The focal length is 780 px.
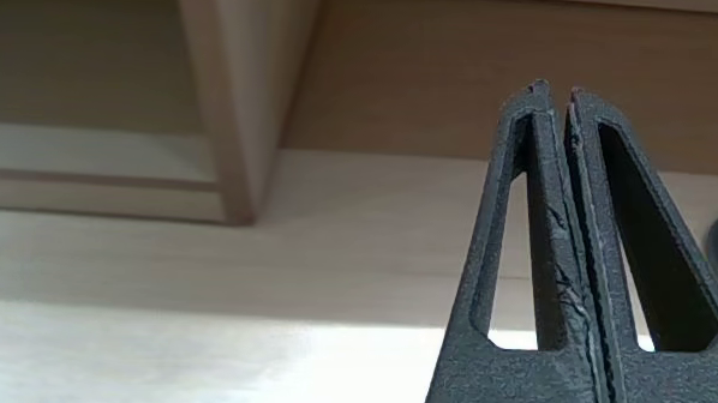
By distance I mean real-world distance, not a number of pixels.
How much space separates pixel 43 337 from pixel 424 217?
0.438 metres

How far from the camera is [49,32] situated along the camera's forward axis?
113.7 cm

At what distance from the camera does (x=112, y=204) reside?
994mm

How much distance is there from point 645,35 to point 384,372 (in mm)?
725

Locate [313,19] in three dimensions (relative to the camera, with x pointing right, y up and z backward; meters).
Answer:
(-0.067, 0.286, -1.228)

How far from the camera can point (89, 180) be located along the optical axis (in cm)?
96.4

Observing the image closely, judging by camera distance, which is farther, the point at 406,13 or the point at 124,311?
the point at 406,13

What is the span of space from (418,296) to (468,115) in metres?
0.314

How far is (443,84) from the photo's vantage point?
114.9 centimetres

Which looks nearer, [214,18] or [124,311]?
[214,18]

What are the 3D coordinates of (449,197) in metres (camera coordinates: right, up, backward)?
(0.120, 0.006, -1.006)

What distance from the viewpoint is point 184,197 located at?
0.969m

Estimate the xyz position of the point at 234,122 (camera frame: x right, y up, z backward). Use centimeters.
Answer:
(-12.9, 8.6, -86.5)

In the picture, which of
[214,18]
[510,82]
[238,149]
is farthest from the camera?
[510,82]

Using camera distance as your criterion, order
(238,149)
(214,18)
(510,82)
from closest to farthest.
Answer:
(214,18) < (238,149) < (510,82)

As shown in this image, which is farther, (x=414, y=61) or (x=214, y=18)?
(x=414, y=61)

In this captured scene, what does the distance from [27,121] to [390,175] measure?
446 mm

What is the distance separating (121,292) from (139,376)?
0.112m

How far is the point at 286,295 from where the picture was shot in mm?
926

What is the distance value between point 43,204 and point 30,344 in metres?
0.184

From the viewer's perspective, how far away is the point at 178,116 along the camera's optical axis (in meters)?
1.018

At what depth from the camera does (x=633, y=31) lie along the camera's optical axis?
1217 millimetres

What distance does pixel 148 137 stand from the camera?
0.997 m
